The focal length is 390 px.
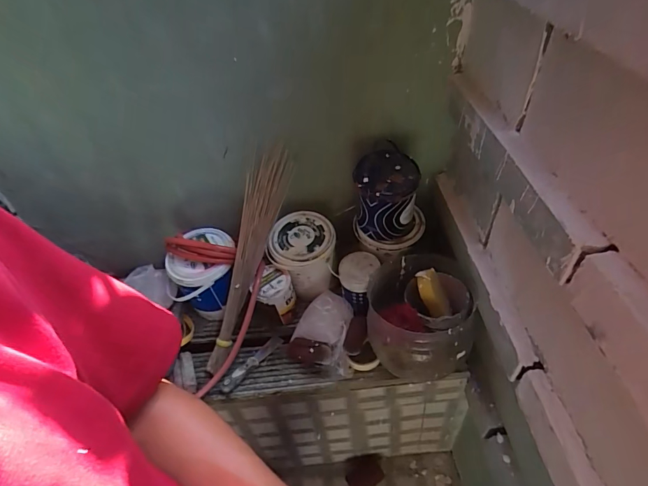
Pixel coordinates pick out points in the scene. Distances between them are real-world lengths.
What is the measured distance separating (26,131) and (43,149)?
5.1 centimetres

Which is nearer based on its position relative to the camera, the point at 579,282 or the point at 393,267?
the point at 579,282

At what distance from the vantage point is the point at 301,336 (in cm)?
99.6

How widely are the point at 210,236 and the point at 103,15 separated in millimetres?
535

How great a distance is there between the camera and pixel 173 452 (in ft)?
1.077

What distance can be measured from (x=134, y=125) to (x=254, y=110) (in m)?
0.393

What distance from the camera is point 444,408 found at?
1.060m

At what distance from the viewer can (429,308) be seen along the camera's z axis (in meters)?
0.888

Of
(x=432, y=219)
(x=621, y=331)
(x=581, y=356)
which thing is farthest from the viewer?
(x=432, y=219)

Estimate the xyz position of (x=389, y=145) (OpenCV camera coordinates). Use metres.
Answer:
(0.151, -0.226, 0.896)

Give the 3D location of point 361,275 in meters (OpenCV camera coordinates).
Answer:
(0.095, 0.079, 0.969)

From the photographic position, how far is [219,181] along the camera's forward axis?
1.027 metres

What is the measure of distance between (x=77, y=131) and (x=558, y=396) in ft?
3.812

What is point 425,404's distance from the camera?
3.430 feet

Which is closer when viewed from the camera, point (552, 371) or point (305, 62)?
point (552, 371)

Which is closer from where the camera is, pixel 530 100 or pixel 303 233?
pixel 530 100

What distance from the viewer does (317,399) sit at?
962 mm

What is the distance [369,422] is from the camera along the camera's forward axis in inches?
42.95

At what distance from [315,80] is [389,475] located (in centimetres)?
123.5

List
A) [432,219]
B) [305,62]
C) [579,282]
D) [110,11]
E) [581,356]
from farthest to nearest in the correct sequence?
[432,219] > [305,62] > [110,11] > [581,356] > [579,282]

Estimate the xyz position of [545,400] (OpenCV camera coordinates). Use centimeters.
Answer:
(35.7, 25.2, 62.3)

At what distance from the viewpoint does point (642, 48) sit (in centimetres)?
35.0

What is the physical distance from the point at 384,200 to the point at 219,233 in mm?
465
